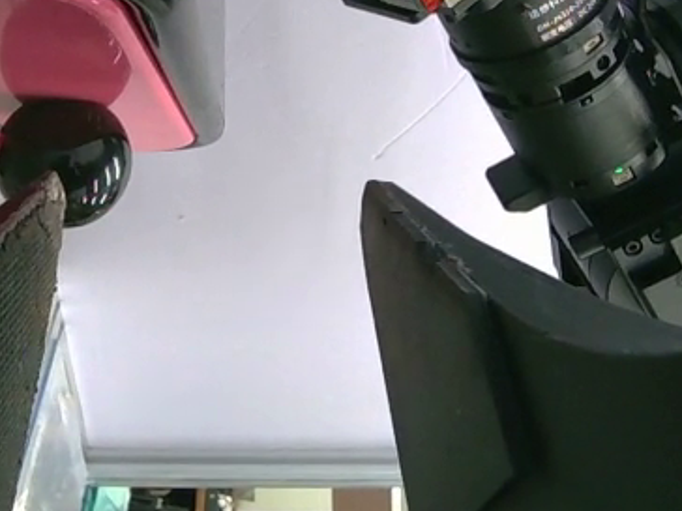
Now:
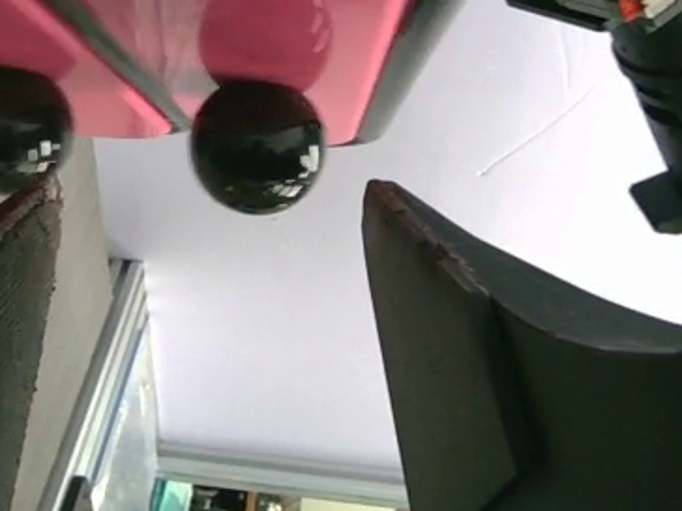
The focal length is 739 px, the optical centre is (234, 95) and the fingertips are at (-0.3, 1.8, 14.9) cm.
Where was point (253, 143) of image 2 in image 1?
[58, 158]
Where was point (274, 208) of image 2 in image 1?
[91, 217]
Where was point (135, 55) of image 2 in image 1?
out of view
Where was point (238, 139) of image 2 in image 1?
[41, 155]
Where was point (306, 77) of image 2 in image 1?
[110, 93]
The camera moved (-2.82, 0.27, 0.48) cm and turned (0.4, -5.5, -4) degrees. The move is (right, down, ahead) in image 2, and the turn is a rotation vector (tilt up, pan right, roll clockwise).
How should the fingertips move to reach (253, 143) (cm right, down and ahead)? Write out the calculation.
Match in image 1: (58, 158)
Lens distortion: small
With the camera's turn undone = (58, 158) rotated by (-0.4, 5.5, 4) degrees = (127, 152)
Parallax in x = 127 - 253 = -126 px
Pixels from centre = 127 - 234 = -107 px
Depth = (focal length * move right - pixels from centre * move ahead) / parallax = (739 * (-2.82) - (-107) * 0.48) / (-126) = (-2083.98 - (-51.36)) / (-126) = -2032.62 / (-126) = 16.1 cm
Right of the camera = (x - centre x) * depth / focal length = (253 - 234) * 16.1 / 739 = 0.4 cm
Down from the camera = (y - centre y) * depth / focal length = (143 - 95) * 16.1 / 739 = 1.0 cm
From the fingertips = (right, down, depth) - fingertips = (0.4, 1.0, 16.1) - (-0.3, 1.8, 14.9) = (0.7, -0.8, 1.2) cm
Between the fingers? maybe
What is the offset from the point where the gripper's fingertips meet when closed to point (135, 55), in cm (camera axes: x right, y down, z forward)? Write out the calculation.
Match in image 1: out of view, so can't triangulate
Estimated depth ~ 15.2 cm
Right of the camera = (x - centre x) * depth / focal length = (135 - 234) * 15.2 / 739 = -2.0 cm
Down from the camera = (y - centre y) * depth / focal length = (55 - 95) * 15.2 / 739 = -0.8 cm
From the fingertips = (right, down, depth) - fingertips = (-2.0, -0.8, 15.2) - (-0.3, 1.8, 14.9) = (-1.7, -2.6, 0.3) cm
Between the fingers? no
